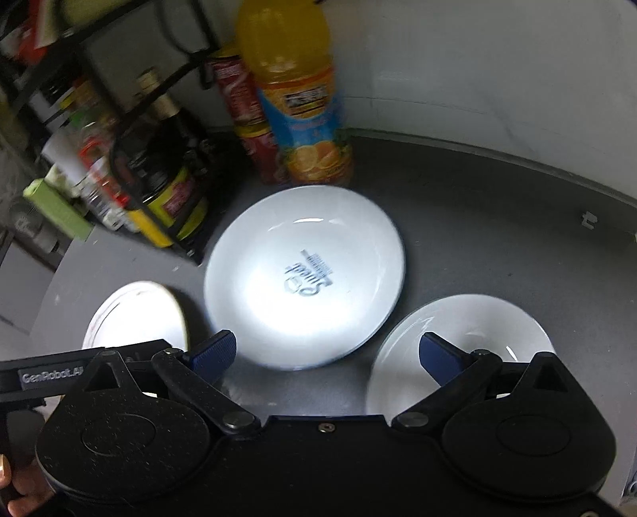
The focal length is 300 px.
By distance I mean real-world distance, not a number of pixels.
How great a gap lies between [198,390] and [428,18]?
30.5 cm

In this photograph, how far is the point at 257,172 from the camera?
1.323 ft

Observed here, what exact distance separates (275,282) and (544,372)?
26.7cm

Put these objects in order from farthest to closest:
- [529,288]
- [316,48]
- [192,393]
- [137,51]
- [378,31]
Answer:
[137,51] → [529,288] → [378,31] → [316,48] → [192,393]

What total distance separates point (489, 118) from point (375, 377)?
0.280m

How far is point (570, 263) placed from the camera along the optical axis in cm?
25.2

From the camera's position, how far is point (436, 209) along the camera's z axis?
31.7 centimetres

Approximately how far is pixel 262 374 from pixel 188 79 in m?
0.388

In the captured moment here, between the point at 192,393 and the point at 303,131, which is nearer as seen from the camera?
the point at 192,393

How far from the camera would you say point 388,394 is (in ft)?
0.738

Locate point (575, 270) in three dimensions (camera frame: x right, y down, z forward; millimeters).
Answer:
(279, 8, 247)

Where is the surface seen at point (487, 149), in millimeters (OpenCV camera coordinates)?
(183, -130, 287)

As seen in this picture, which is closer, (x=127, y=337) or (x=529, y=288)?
(x=529, y=288)

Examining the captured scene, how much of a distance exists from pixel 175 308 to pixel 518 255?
1.212 feet

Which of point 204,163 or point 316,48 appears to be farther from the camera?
point 204,163

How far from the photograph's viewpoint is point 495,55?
0.621 ft

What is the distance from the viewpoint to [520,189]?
0.950 ft

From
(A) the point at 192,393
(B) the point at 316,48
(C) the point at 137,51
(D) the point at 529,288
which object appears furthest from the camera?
(C) the point at 137,51

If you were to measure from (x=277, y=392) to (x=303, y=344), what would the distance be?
0.054 meters

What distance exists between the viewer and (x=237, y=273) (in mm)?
307

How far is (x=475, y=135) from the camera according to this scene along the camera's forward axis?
28.0 centimetres

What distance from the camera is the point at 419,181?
13.32 inches

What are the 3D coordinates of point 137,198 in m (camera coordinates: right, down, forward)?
(-0.184, -0.062, 0.239)
